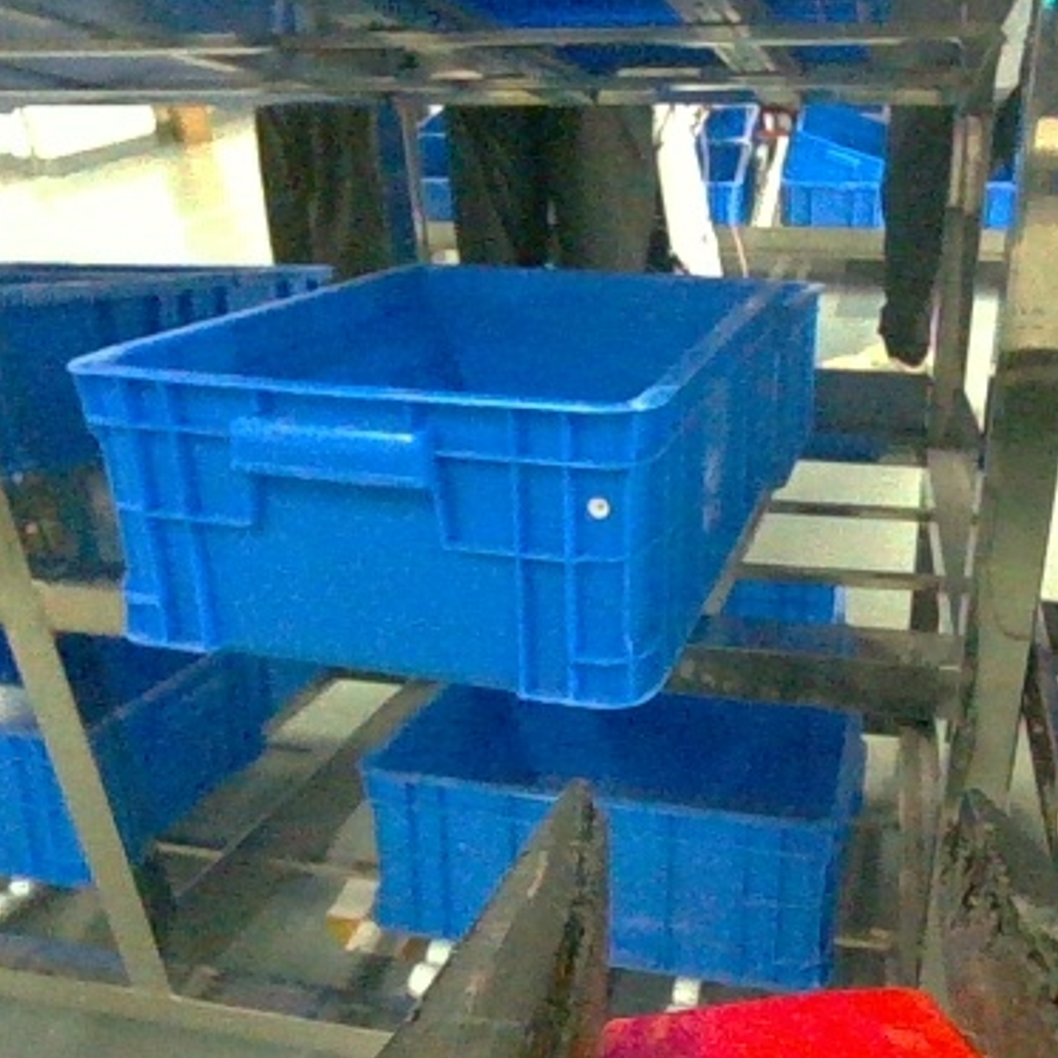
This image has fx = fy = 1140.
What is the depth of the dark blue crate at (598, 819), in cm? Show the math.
Real size ≈ 41.5 cm
Opposite edges: (367, 784), (840, 856)
Size in pixels = √((840 − 367)² + (856 − 784)²) = 478 px
Depth = focal length × real size / size in pixels = 1140 × 41.5 / 478 = 99.0 cm
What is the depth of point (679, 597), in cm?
64.7
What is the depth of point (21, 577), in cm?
79.1
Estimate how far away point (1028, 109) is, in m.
0.536
